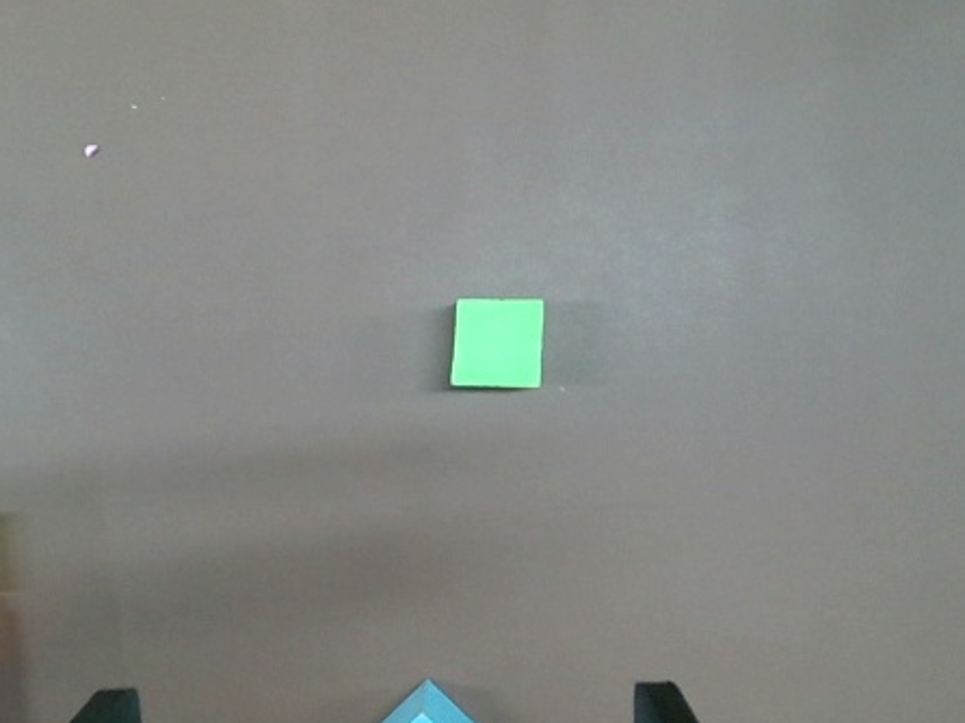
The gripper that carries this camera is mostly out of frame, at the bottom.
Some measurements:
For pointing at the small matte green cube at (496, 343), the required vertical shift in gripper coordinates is up.
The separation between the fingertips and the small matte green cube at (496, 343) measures 16.1 inches.
